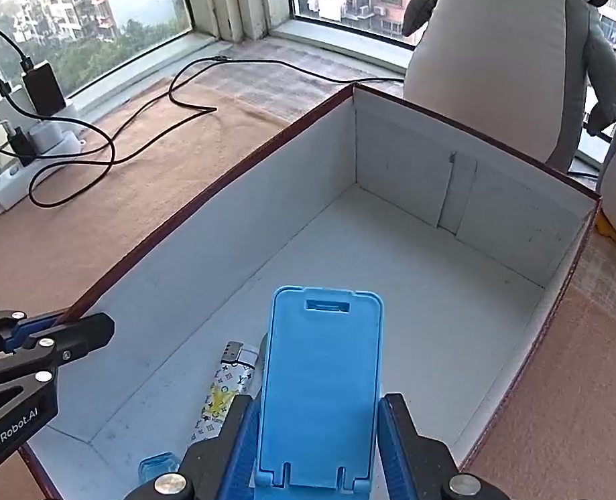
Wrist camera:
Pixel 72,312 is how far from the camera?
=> ~184 mm
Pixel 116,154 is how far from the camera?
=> ~436 mm
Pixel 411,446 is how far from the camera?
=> ~87 mm
